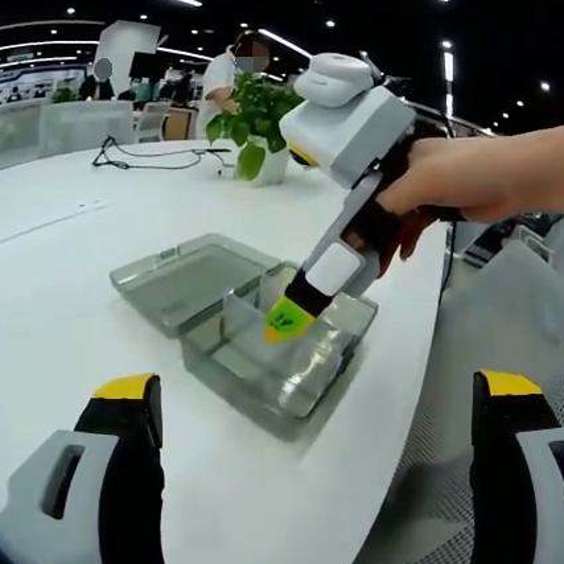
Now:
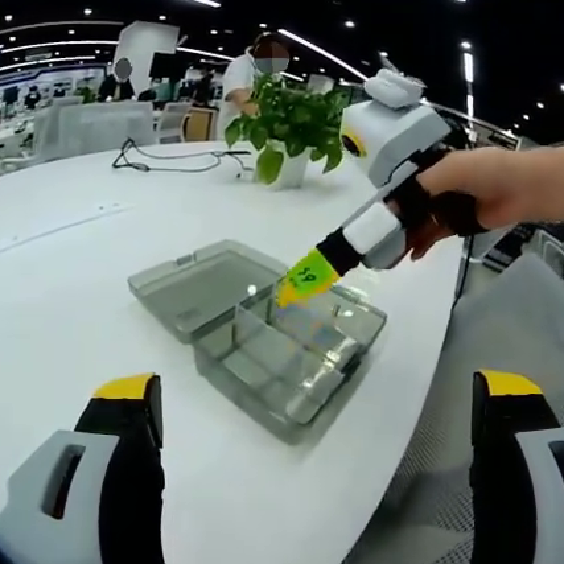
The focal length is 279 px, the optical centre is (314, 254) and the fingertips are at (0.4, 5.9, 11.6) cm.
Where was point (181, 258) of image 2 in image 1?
[165, 252]
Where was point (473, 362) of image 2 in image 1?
[465, 351]
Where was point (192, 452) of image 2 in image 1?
[185, 452]
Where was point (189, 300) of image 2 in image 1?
[174, 294]
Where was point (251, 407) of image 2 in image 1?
[244, 403]
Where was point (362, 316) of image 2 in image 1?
[352, 306]
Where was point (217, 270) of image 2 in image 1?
[202, 263]
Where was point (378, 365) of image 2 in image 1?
[372, 356]
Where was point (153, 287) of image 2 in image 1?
[137, 282]
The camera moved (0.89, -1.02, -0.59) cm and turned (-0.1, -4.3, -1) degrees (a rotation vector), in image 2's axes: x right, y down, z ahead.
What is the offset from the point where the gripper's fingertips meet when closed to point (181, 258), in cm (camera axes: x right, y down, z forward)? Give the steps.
In image 1: (165, 252)
Lens distortion: too large to triangulate
Depth ≈ 30.5 cm
Right of the camera ≈ -15.8 cm
Down from the camera ≈ 0.4 cm
Offset = (right, down, depth) - fingertips = (-15.8, 0.4, 30.5) - (0.4, 5.9, 11.6) = (-16.2, -5.5, 18.9) cm
If I closed now, would that point be between the fingertips? no
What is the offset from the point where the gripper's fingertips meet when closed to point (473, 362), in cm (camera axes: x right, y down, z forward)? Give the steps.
In image 1: (465, 351)
Lens distortion: too large to triangulate
Depth ≈ 25.3 cm
Right of the camera ≈ 17.5 cm
Down from the camera ≈ 11.8 cm
Offset = (right, down, depth) - fingertips = (17.5, 11.8, 25.3) - (0.4, 5.9, 11.6) = (17.1, 5.9, 13.7) cm
If I closed now, would that point be between the fingertips? no
